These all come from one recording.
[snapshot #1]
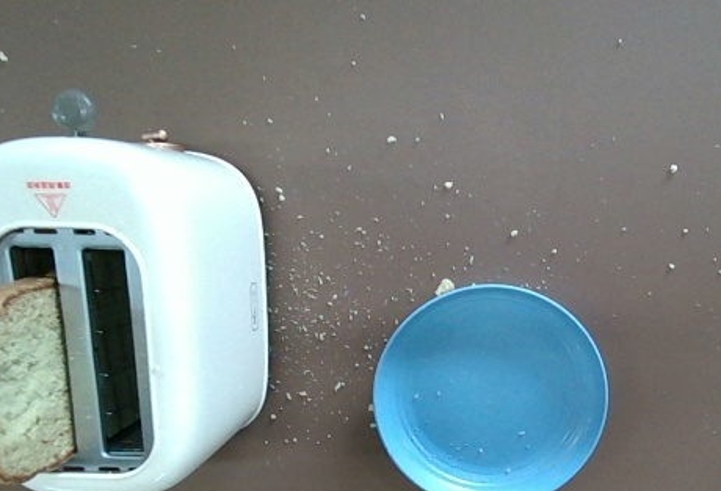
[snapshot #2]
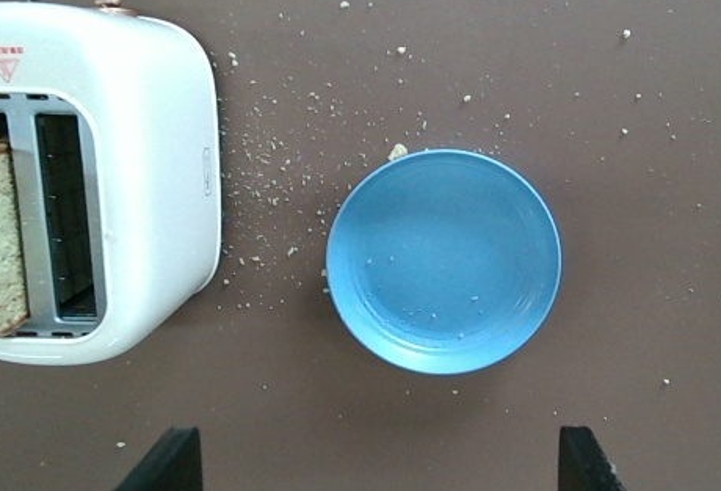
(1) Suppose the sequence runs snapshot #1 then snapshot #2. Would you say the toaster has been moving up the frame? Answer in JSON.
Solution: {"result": "yes"}
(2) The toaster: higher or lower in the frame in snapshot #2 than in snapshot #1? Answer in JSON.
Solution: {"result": "higher"}
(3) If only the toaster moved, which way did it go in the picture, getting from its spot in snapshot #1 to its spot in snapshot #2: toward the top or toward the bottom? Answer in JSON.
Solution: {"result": "toward the top"}
